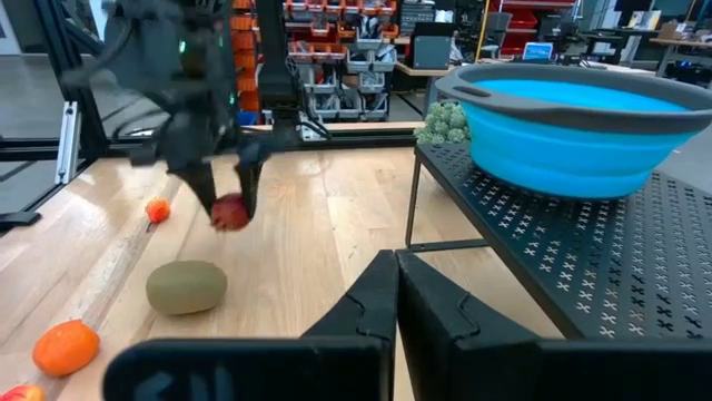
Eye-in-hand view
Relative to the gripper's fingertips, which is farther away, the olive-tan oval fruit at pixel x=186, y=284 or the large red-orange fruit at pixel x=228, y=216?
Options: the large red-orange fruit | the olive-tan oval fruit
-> the large red-orange fruit
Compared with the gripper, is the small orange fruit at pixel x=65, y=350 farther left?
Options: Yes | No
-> Yes
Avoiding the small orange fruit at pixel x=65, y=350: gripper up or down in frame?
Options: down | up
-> up
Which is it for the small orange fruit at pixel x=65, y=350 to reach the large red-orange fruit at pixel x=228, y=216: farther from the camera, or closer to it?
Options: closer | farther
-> farther
